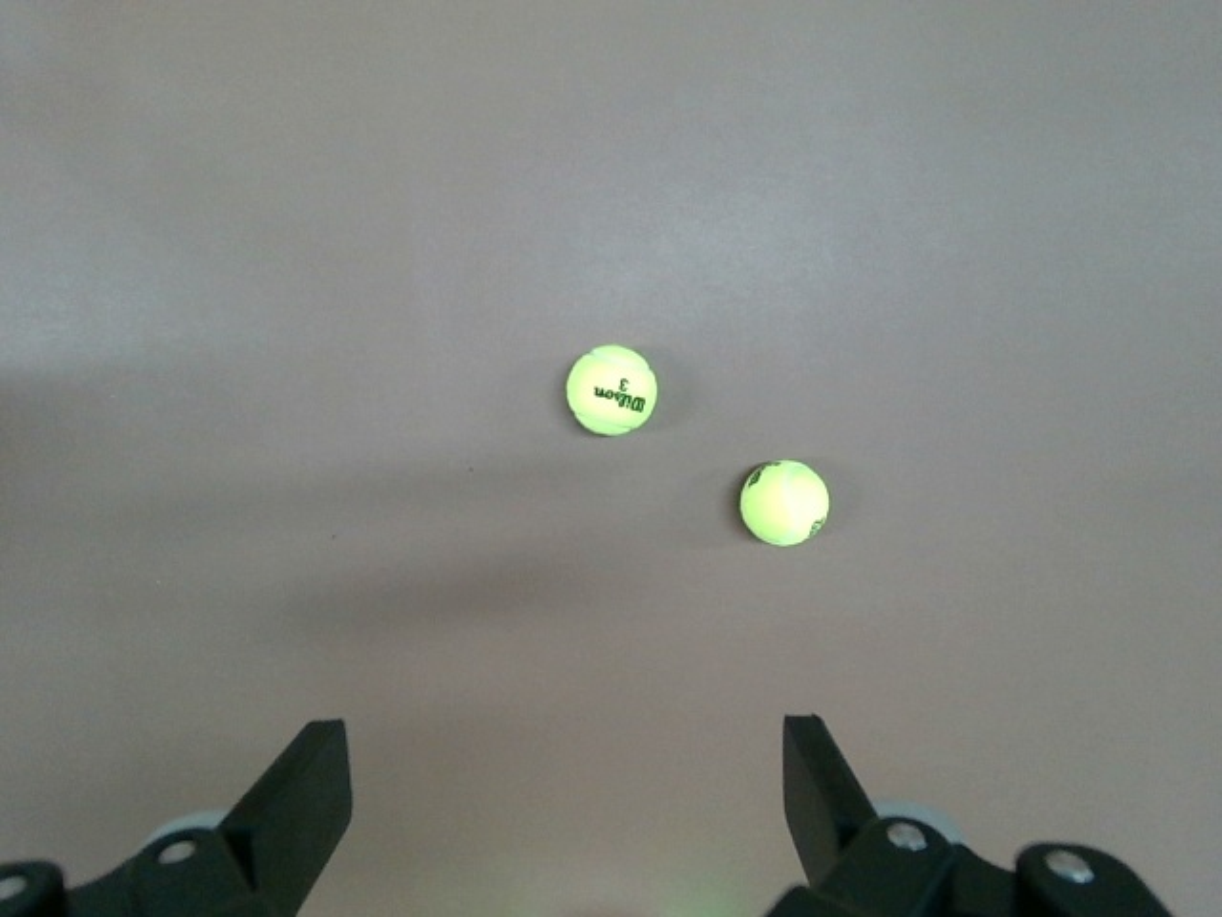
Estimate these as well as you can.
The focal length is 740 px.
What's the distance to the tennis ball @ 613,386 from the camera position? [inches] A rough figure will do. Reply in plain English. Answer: It's 21 inches away.
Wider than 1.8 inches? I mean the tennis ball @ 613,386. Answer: Yes
